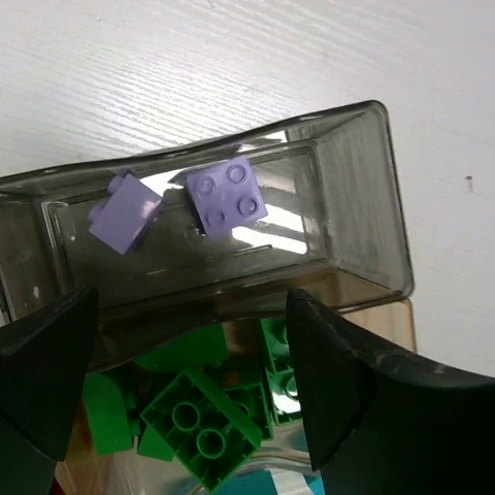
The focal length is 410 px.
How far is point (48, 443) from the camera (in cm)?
10.6
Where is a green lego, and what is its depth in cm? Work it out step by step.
Location: (208, 432)
Opposite edges: (165, 388), (239, 466)
Size in the image = sqrt((239 - 165)**2 + (466 - 388)**2) = 108 px
Physical size ~ 4.7 cm
Distance = focal length * physical size / size in the image = 410 * 4.7 / 108 = 17.8 cm
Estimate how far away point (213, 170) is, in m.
0.18
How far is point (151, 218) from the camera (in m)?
0.19
